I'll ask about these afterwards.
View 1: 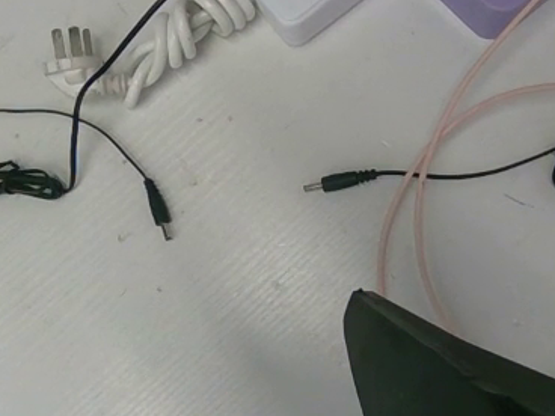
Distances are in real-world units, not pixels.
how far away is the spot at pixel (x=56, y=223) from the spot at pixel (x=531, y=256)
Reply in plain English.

Between the spot at pixel (x=531, y=256) and the spot at pixel (x=56, y=223), the distance is 0.244 m.

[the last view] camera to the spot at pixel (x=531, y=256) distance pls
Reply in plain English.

The camera is separated from the spot at pixel (x=531, y=256) by 0.322 m.

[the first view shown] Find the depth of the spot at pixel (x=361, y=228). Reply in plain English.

The estimated depth of the spot at pixel (x=361, y=228) from the camera is 0.334 m.

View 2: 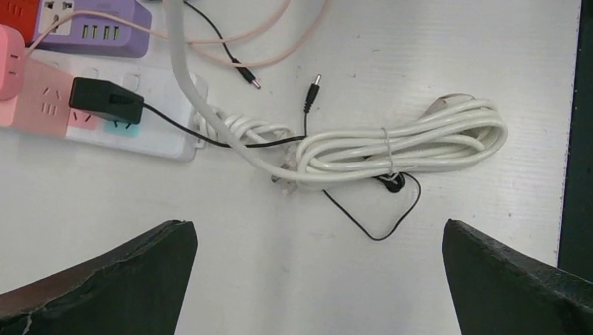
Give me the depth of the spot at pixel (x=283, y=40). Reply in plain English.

The camera is separated from the spot at pixel (x=283, y=40) by 0.430 m.

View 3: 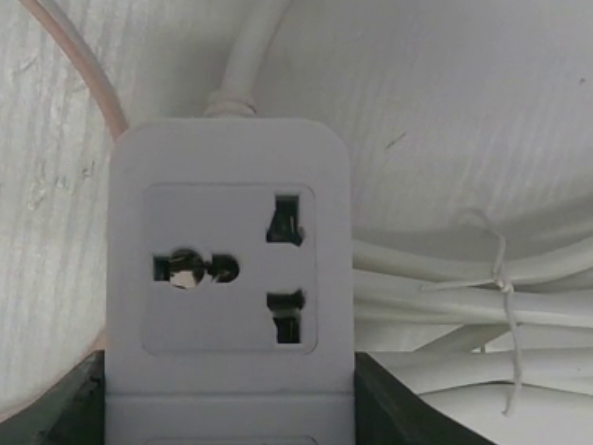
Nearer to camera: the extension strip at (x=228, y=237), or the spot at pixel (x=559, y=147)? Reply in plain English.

Looking at the extension strip at (x=228, y=237) and the spot at pixel (x=559, y=147), what sits nearer the lens is the extension strip at (x=228, y=237).

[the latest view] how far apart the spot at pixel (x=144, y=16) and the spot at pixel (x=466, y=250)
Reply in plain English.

distance from the spot at pixel (x=144, y=16) to the spot at pixel (x=466, y=250) is roughly 0.106 m

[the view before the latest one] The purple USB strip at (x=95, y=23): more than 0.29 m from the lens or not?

Yes.

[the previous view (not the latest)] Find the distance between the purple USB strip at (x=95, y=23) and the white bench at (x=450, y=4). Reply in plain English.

The Euclidean distance from the purple USB strip at (x=95, y=23) to the white bench at (x=450, y=4) measures 0.350 m.

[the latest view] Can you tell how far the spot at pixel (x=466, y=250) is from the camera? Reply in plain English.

Relative to the camera, the spot at pixel (x=466, y=250) sits at a depth of 0.194 m.

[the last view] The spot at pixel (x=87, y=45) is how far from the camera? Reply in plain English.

The estimated depth of the spot at pixel (x=87, y=45) from the camera is 0.163 m.

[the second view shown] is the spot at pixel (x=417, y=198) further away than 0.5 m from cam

No.

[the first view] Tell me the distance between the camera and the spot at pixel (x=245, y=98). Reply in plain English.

Seen from the camera, the spot at pixel (x=245, y=98) lies at a depth of 0.352 m.

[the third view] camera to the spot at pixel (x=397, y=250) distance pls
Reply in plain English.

The spot at pixel (x=397, y=250) sits 0.185 m from the camera.

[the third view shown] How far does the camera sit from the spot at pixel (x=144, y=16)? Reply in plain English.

The camera sees the spot at pixel (x=144, y=16) at a depth of 0.163 m.

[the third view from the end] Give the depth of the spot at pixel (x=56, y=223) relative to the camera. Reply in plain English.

The spot at pixel (x=56, y=223) lies at roughly 0.356 m from the camera.

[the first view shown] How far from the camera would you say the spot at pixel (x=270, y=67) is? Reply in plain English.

The spot at pixel (x=270, y=67) sits 0.353 m from the camera.

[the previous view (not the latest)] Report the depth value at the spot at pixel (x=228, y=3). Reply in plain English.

The camera's distance to the spot at pixel (x=228, y=3) comes out to 0.434 m.

